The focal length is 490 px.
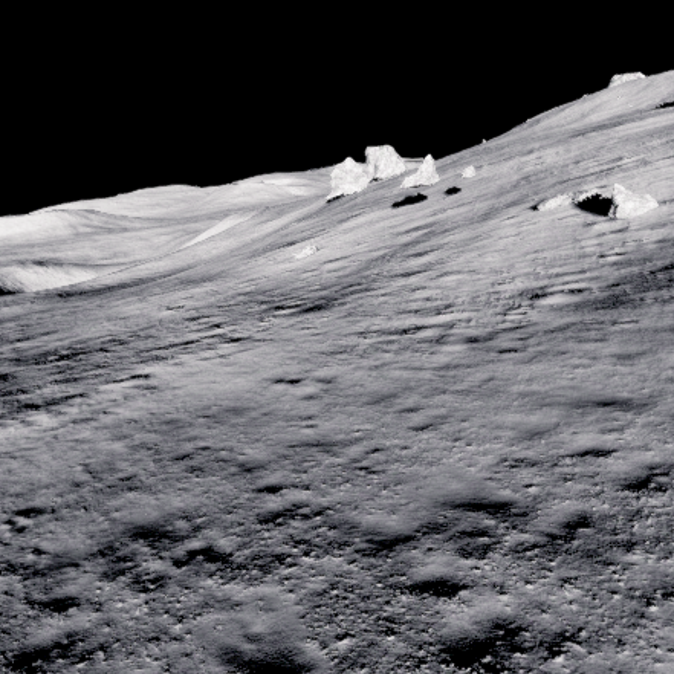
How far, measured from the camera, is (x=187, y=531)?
846cm

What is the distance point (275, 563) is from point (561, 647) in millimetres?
3913

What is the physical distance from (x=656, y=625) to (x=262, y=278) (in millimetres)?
32726

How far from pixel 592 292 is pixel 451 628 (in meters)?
14.4

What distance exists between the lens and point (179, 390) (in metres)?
16.9

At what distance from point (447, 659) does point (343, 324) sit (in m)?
16.1

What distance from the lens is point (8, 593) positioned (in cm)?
735

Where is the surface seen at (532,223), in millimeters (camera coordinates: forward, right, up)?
(27729, 10023, 5726)

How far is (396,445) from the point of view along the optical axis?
10.4 meters

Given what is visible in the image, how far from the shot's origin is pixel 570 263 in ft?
68.2

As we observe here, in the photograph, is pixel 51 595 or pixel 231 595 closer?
pixel 231 595

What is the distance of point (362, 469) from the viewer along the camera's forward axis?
378 inches

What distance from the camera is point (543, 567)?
21.1ft

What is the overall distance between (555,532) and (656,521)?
1278 mm

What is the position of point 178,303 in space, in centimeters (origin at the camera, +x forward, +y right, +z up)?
(3556, -1188, 240)

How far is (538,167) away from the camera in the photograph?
4189 cm

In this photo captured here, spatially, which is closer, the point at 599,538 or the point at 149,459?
the point at 599,538

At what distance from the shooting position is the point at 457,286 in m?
22.0

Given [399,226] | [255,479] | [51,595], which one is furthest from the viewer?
[399,226]

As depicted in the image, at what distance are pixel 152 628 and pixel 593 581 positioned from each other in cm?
582

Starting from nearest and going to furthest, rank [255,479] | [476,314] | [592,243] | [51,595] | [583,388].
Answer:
[51,595] → [255,479] → [583,388] → [476,314] → [592,243]

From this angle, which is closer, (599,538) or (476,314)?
(599,538)

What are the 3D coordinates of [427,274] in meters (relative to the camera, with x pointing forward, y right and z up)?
(25.13, 4.26, 2.94)
